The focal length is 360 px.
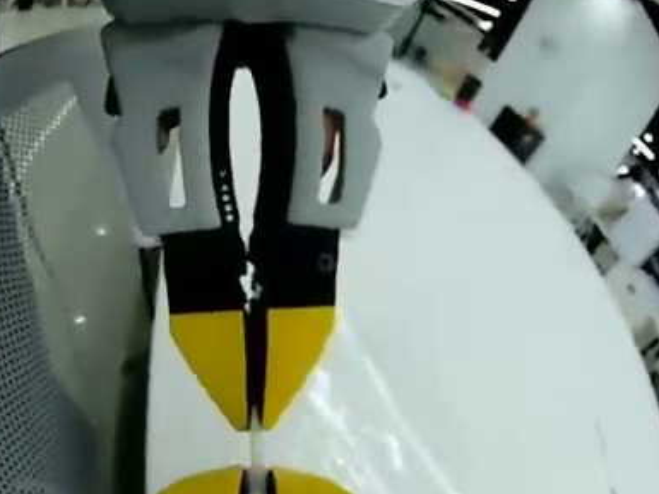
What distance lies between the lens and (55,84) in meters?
0.157

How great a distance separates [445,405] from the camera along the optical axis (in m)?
0.276

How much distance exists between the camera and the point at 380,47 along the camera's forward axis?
90 millimetres

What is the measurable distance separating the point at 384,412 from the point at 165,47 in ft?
0.832

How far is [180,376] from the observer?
0.192 m

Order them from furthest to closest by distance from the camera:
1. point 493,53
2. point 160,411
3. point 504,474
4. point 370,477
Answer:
point 493,53 → point 504,474 → point 370,477 → point 160,411

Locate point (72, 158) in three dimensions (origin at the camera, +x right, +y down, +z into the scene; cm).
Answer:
(-16.6, -6.6, 19.4)

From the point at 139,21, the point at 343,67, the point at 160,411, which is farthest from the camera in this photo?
the point at 160,411

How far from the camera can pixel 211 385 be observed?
0.103 m

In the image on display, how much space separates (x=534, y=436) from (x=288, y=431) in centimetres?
28.5

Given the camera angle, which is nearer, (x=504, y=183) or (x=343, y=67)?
(x=343, y=67)

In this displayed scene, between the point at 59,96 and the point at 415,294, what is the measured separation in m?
0.346

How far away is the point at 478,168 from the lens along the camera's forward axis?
0.866m

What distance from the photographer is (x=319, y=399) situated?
22.8cm

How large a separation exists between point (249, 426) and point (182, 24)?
124mm

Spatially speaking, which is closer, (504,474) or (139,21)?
(139,21)

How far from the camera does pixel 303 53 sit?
86 millimetres

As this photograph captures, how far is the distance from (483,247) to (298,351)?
0.490 metres

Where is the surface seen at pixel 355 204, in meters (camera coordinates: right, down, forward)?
(0.008, -0.012, 0.104)

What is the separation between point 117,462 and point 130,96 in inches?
7.44

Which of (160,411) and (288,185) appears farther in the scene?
(160,411)

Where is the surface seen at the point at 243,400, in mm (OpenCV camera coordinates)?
(-26, 49, 106)

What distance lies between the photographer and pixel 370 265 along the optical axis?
0.355 metres
